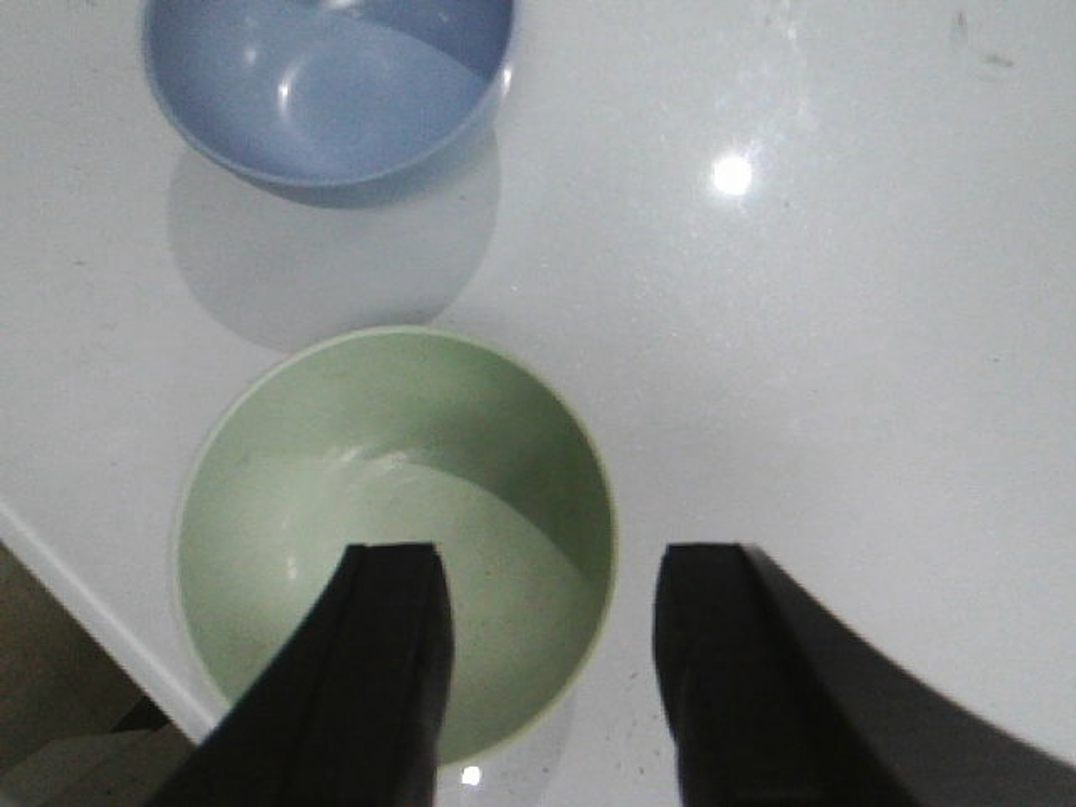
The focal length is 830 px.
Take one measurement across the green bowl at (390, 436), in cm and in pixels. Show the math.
Actual size: about 12.8 cm
Edges: (193, 475), (610, 595)
Size in pixels = sqrt((610 - 193)^2 + (595 - 475)^2) = 434 px
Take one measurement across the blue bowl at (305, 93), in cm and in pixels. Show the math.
Actual size: about 12.0 cm
Edges: (155, 94), (498, 94)
Size in pixels = 498 - 155 = 343 px
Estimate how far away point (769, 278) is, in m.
0.33
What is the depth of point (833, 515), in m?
0.30
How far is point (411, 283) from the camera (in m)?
0.33
